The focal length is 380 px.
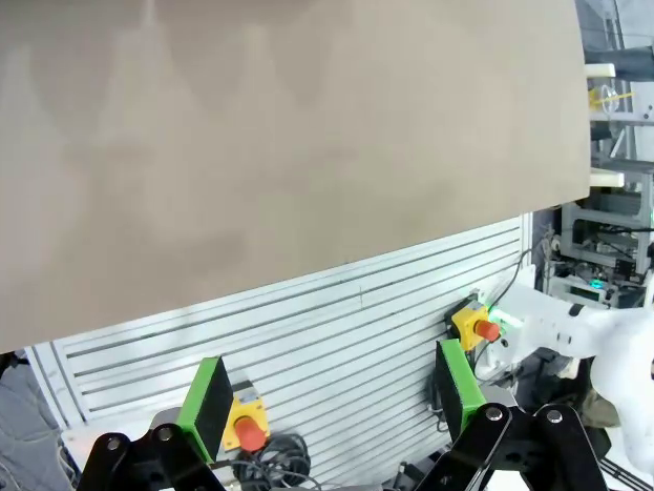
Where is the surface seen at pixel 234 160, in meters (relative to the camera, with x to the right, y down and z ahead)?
(-0.090, -0.083, 0.358)

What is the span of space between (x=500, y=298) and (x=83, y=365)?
2.661 ft

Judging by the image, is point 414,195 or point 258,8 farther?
point 414,195

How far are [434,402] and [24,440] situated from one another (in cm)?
152.1

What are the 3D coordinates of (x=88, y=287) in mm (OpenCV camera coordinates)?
(-222, 38, 307)

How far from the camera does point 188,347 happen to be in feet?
1.66

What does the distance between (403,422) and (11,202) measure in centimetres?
80.2

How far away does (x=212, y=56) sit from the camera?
1.067 ft

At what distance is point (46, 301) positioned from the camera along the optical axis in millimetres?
287

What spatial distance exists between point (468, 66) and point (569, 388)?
2479 mm

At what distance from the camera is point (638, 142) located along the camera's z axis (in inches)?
103.37

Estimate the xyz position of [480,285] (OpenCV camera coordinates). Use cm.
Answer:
(34.0, 8.8, 79.9)

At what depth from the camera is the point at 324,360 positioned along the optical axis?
2.057 ft

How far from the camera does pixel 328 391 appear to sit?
0.64 meters

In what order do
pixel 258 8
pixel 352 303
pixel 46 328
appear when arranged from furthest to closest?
pixel 352 303
pixel 258 8
pixel 46 328

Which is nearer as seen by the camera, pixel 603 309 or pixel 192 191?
pixel 192 191

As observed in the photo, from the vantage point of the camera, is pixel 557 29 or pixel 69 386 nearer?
pixel 69 386

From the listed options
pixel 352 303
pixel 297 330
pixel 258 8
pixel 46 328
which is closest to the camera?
pixel 46 328

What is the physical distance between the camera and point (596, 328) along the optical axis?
615 mm

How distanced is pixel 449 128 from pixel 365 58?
16.0cm

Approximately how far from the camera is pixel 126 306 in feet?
1.08

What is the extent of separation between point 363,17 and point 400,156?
0.18 m

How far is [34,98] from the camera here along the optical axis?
0.25 meters
